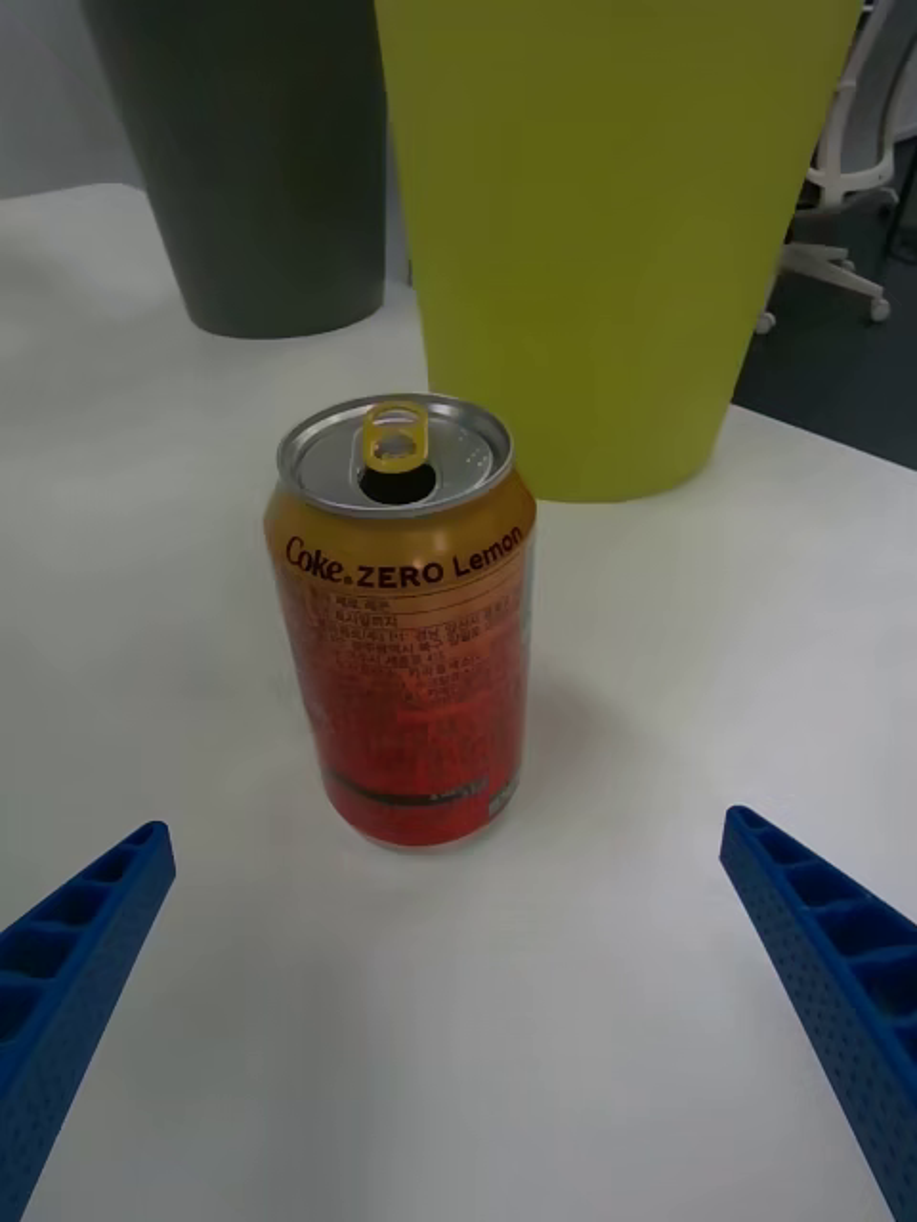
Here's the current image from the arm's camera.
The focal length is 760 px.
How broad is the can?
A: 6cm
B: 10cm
A

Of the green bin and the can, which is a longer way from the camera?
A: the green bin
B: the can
A

